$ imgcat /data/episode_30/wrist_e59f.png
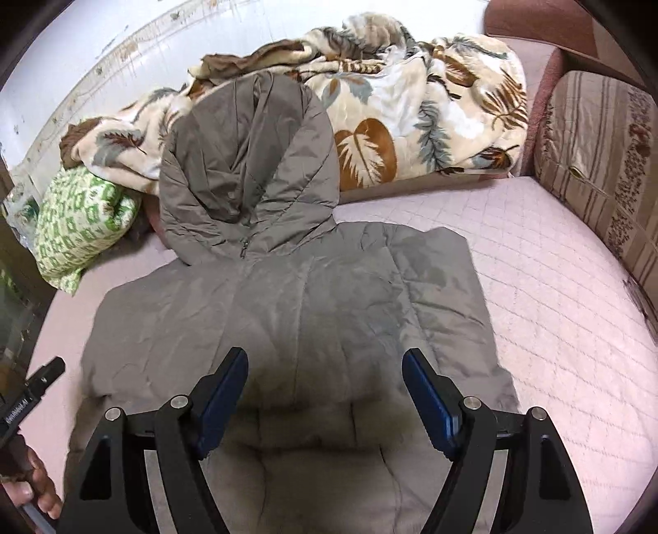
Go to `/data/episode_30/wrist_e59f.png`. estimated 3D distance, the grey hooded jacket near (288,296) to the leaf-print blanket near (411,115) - 12.8 inches
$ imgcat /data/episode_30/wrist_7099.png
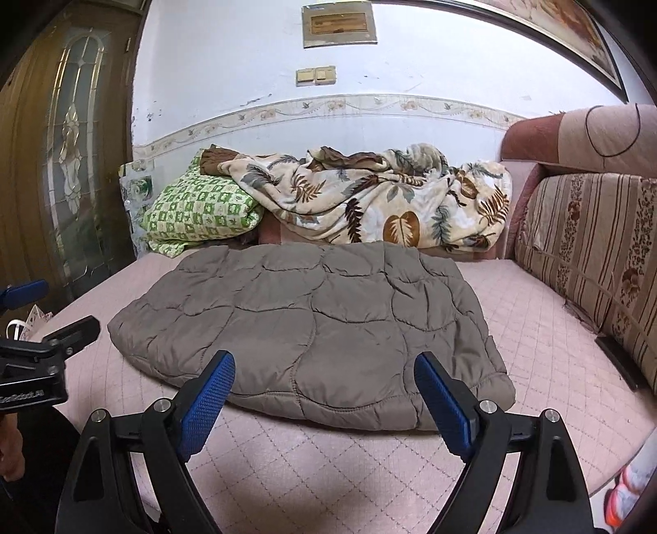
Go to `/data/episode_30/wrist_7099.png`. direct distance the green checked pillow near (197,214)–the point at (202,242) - 6.1 inches
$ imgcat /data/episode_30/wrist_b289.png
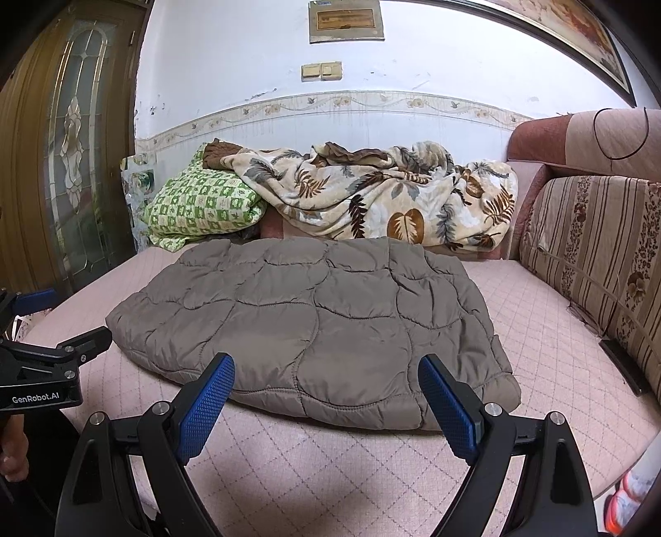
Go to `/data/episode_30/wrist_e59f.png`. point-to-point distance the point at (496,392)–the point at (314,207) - 11.2 inches
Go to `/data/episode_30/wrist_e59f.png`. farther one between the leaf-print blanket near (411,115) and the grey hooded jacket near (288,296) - The leaf-print blanket
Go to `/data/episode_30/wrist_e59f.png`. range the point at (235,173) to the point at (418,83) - 13.3 inches
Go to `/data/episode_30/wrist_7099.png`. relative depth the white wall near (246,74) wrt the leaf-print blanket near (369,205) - 4.3 inches
